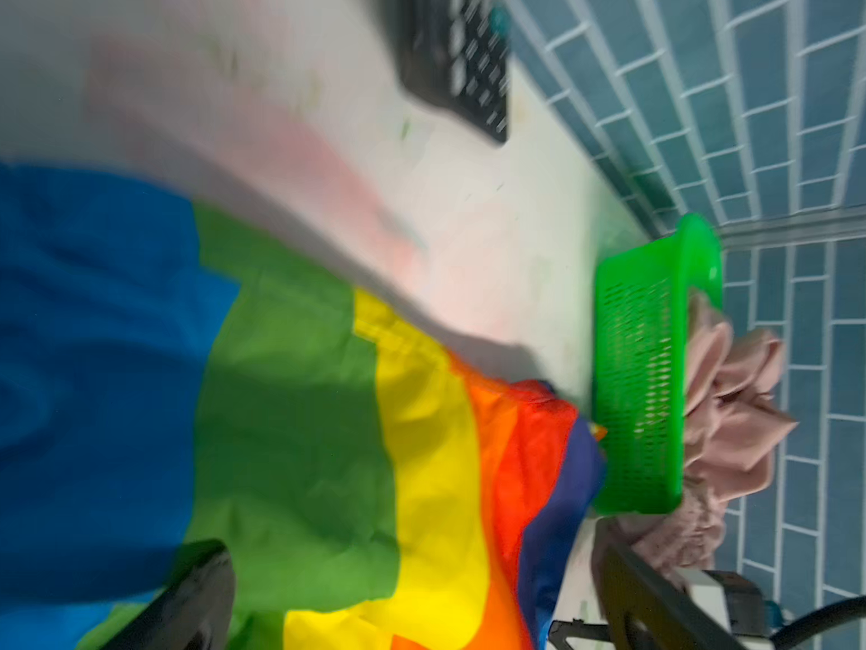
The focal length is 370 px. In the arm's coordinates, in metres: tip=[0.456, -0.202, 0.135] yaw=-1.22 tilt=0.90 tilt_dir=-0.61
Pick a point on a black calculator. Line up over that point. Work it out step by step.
Black calculator: pixel (453, 65)
Where the gripper would land: (231, 463)
Error right in the picture ≈ 0.118 m
Error up in the picture ≈ 0.214 m
Picture right, in the arm's axes = (cos(yaw), sin(yaw)) = (cos(-1.22), sin(-1.22)) = (0.344, -0.939)
Picture up, in the arm's axes = (-sin(yaw), cos(yaw)) = (0.939, 0.344)
Move = error right × picture right + error up × picture up = 0.118 × (0.344, -0.939) + 0.214 × (0.939, 0.344) = (0.242, -0.037) m
Target = tip + move = (0.456, -0.202) + (0.242, -0.037) = (0.698, -0.239) m
Length of the move = √(0.242² + (-0.037)²) = 0.245 m
Already lined up (within 0.02 m)? 0.245 ≥ 0.02, so no
